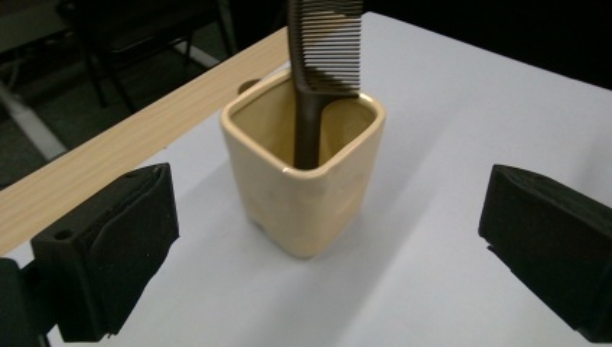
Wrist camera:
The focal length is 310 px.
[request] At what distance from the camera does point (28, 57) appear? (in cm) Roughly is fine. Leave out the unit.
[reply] 146
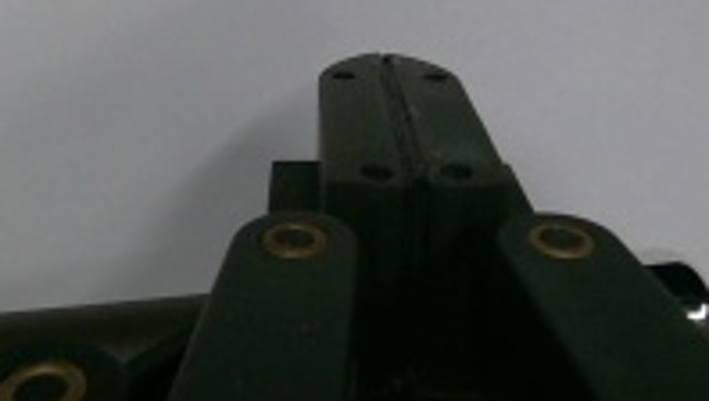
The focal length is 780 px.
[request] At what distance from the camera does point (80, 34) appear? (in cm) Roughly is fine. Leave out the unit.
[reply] 12
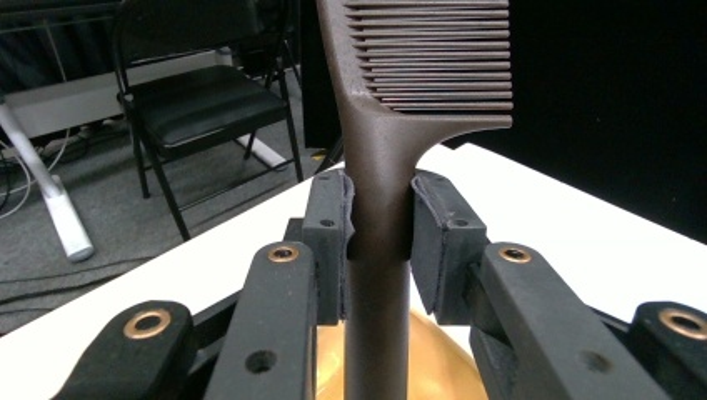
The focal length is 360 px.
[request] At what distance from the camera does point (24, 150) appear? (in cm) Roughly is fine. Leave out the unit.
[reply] 113
